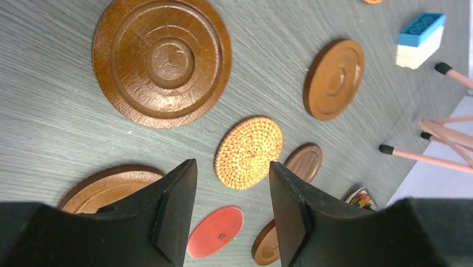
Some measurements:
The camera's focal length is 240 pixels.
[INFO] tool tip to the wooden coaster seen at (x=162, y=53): 10 cm.
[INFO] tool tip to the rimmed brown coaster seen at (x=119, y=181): 11 cm.
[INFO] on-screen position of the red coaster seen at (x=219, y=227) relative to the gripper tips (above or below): Below.
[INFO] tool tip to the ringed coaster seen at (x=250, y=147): 14 cm.
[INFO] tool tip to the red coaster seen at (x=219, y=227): 21 cm.
